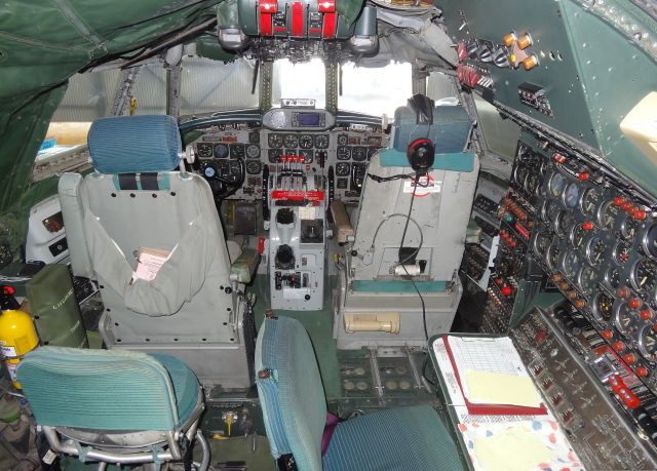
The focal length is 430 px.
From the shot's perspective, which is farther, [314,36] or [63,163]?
[63,163]

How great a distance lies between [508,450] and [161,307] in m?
1.87

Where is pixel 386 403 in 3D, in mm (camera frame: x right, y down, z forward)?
(404, 1174, 2988)

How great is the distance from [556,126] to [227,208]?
4179mm

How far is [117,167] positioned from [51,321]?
3.64ft

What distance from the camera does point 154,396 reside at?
1541 mm

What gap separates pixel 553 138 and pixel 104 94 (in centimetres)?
454

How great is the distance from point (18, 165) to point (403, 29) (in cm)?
291

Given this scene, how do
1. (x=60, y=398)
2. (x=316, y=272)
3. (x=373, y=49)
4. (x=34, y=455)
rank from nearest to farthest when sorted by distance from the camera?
(x=60, y=398) < (x=34, y=455) < (x=373, y=49) < (x=316, y=272)

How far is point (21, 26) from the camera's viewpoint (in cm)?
165

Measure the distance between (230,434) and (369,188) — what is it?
181 cm

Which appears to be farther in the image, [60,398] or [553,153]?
[553,153]

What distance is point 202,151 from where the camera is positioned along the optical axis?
17.4ft

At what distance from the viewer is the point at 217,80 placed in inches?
207

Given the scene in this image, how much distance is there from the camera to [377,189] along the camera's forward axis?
289cm

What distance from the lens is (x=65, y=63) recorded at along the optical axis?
2037 millimetres

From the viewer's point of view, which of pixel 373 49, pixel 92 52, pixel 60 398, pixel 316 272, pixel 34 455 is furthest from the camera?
pixel 316 272

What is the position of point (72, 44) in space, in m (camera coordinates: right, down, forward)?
(-1.16, -0.87, 1.95)

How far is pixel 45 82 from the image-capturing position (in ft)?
6.67

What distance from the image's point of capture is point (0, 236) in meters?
2.74

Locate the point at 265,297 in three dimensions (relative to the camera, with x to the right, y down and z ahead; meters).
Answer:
(-0.63, 0.62, 4.30)

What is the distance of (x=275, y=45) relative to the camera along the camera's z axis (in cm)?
385
